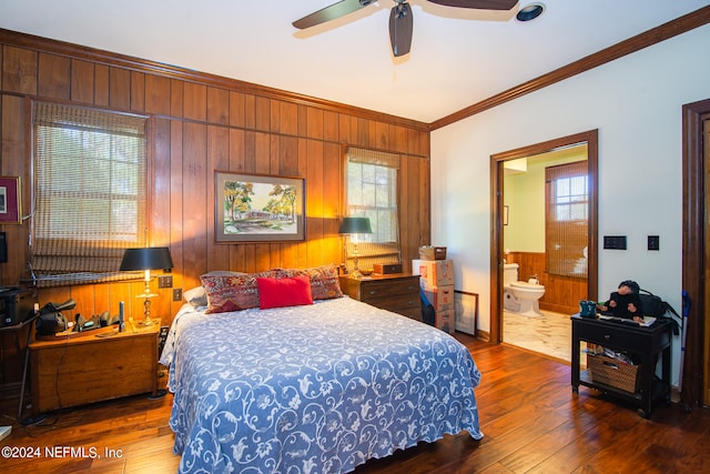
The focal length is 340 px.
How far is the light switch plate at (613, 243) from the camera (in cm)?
284.2
